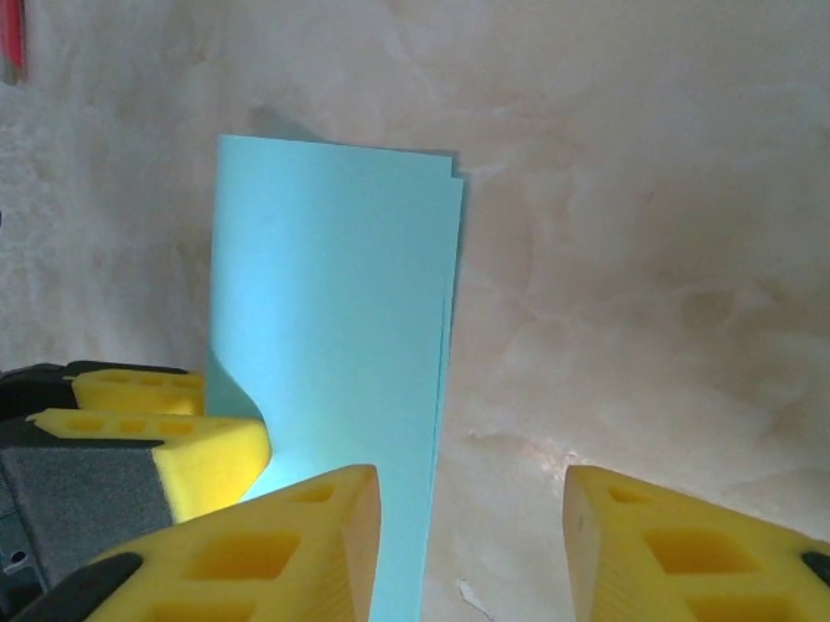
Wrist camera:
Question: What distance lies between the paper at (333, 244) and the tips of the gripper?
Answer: 95 millimeters

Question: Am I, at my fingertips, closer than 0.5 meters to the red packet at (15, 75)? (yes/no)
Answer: Yes

